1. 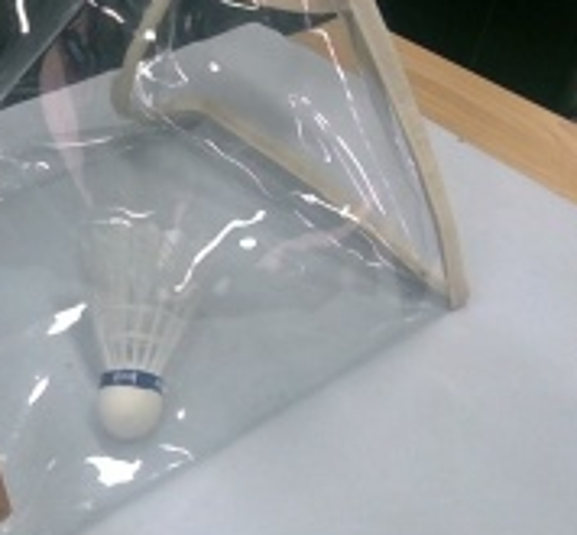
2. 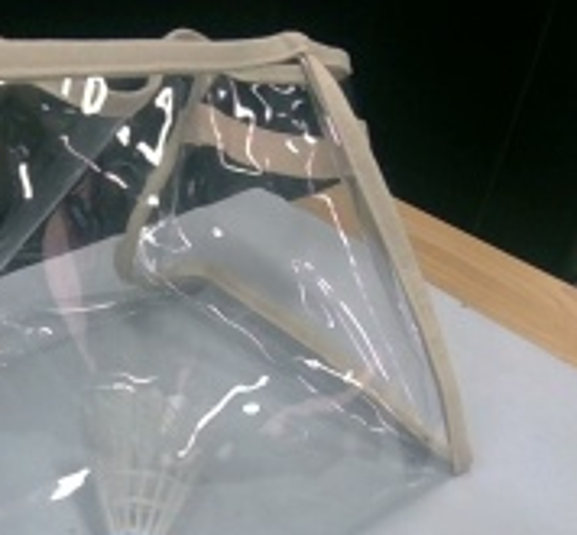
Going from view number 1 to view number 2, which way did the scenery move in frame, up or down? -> down
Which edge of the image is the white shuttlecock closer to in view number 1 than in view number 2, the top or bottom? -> top
